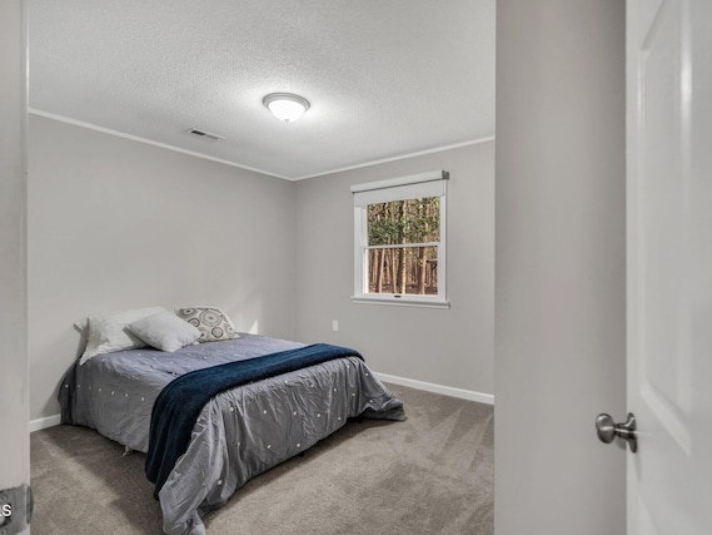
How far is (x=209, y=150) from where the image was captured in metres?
3.99

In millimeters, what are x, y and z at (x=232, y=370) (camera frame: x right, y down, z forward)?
(-795, 662, 2466)

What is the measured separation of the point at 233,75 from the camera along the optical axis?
7.96ft

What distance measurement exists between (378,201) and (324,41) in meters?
2.30

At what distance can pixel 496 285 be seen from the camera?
120cm

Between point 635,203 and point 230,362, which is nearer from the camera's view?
point 635,203

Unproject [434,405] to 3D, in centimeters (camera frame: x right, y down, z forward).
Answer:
(74, 129, 350)

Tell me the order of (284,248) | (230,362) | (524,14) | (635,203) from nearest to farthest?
1. (635,203)
2. (524,14)
3. (230,362)
4. (284,248)

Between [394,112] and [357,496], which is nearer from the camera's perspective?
[357,496]

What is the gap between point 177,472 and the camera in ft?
6.22

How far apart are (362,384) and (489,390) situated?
50.9 inches

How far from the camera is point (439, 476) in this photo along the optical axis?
2.29m

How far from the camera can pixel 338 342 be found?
466cm

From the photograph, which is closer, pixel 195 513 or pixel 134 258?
pixel 195 513

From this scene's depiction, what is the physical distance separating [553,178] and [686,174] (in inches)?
23.7

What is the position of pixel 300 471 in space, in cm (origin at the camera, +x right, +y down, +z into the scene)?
(-34, 128, 237)

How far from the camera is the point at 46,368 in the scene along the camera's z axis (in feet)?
10.2

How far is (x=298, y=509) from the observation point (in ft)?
6.57

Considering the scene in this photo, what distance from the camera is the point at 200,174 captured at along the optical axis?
410 centimetres

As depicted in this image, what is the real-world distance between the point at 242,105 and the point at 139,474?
2.58 meters

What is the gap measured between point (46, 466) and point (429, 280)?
11.0ft

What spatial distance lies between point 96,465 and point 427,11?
328cm

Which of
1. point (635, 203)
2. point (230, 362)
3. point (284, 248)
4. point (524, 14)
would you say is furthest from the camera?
point (284, 248)
